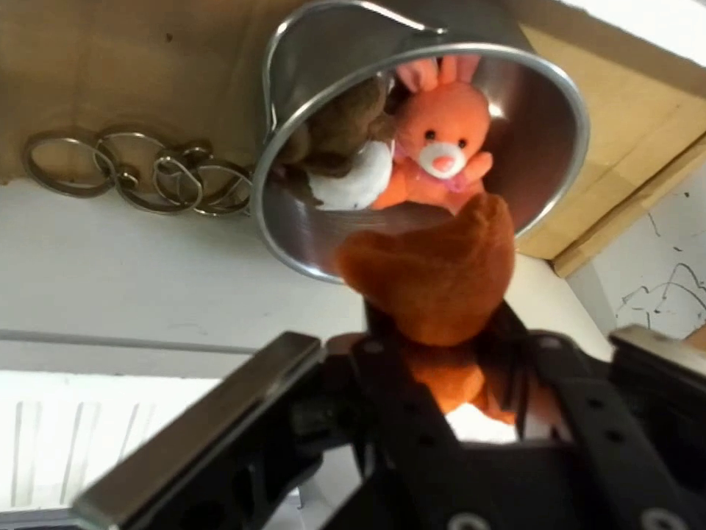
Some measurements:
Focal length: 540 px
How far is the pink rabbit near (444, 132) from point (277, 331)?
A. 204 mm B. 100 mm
B
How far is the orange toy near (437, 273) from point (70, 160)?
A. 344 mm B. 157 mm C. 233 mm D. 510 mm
B
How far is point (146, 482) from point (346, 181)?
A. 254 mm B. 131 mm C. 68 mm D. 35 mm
B
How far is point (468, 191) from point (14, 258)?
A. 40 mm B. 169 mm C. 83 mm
B
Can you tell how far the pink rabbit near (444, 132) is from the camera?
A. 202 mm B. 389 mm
A
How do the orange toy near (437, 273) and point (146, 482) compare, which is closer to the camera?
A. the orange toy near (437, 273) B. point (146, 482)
B
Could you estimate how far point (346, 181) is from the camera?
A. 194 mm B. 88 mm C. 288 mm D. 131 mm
A
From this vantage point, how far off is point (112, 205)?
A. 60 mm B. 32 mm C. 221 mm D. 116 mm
C
